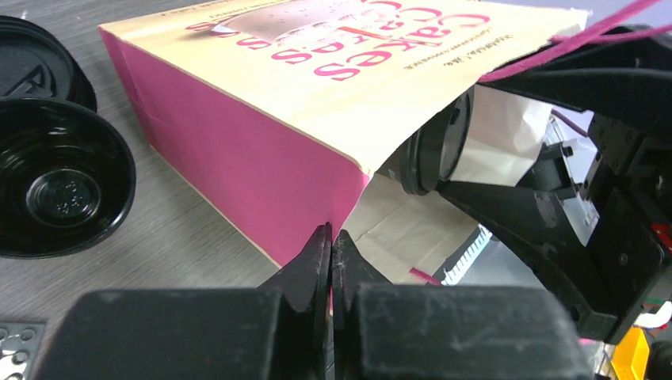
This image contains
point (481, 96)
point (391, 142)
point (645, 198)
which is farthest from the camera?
point (481, 96)

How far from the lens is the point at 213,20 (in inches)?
9.32

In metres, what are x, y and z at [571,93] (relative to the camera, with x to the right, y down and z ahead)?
(0.102, -0.043, 0.146)

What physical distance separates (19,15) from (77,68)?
0.096 meters

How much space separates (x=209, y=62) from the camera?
176 millimetres

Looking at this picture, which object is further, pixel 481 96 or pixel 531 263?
pixel 481 96

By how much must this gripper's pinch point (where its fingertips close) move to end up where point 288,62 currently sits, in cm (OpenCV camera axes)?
(-2.1, -8.3, 2.1)

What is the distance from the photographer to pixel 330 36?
0.197 m

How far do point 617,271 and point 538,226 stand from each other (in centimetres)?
4.7

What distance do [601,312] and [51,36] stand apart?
1.248 ft

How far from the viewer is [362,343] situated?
33 mm

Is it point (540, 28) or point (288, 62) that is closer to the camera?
point (288, 62)

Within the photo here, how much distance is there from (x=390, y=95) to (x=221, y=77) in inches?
3.15

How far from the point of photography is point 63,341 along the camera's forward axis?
1.23 inches

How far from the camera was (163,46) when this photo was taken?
20.1 cm

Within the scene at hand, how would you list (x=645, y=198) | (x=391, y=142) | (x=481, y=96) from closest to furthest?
(x=391, y=142) → (x=645, y=198) → (x=481, y=96)

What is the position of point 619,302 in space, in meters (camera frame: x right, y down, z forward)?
(0.128, 0.050, 0.153)

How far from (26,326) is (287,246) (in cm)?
23.7

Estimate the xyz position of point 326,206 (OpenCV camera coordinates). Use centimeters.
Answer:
(-0.4, 0.5, 13.5)

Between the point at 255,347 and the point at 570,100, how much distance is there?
0.168 metres

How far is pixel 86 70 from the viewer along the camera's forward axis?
1.013 ft

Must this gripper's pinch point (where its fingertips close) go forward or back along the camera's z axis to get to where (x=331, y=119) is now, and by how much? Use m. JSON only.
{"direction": "back", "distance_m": 0.022}

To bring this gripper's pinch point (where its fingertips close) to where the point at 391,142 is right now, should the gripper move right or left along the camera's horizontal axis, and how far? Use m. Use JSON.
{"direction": "right", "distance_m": 0.021}

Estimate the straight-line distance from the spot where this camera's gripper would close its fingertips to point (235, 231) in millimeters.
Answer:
232

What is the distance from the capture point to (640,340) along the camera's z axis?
0.704 m

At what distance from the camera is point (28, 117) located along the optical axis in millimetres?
195

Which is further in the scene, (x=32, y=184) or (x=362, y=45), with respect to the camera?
(x=32, y=184)
